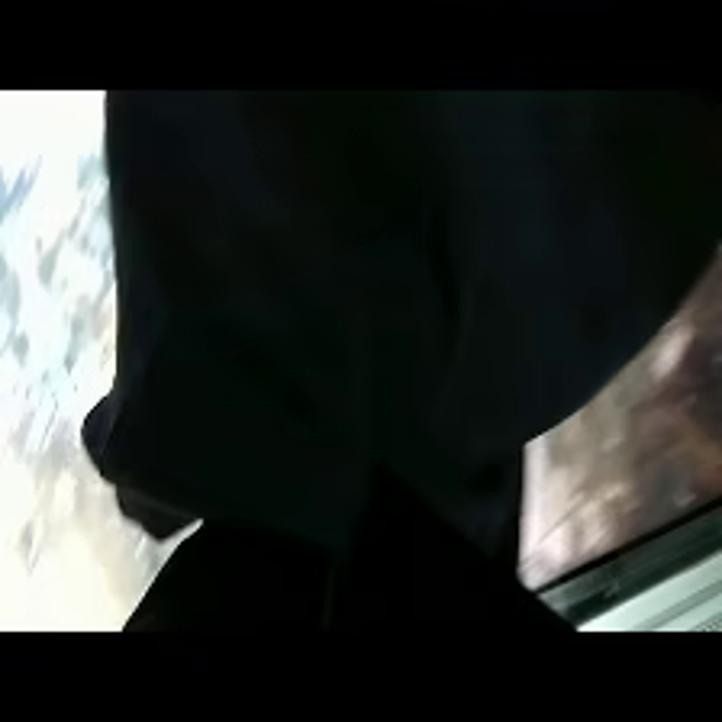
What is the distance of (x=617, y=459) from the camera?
42.3cm

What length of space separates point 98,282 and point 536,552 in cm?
25.7

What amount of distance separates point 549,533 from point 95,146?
294 millimetres

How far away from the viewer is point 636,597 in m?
0.422

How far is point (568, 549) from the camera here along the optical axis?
1.349 ft

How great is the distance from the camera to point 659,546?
42.8 centimetres

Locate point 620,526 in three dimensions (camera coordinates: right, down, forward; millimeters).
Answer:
(155, 84, 422)

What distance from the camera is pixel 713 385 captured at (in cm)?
44.3

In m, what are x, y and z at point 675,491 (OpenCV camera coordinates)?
(0.189, 0.066, 0.433)

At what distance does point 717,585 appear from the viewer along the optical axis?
438 millimetres

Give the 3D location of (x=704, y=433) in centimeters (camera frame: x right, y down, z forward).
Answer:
(20.9, 3.4, 44.0)

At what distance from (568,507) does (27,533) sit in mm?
268

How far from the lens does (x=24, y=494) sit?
0.329 m

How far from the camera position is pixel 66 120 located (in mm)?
339

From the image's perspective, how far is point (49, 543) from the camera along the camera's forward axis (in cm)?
33.1

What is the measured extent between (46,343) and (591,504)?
287 millimetres

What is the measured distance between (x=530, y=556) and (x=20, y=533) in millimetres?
248

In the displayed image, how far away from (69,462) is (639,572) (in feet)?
0.996
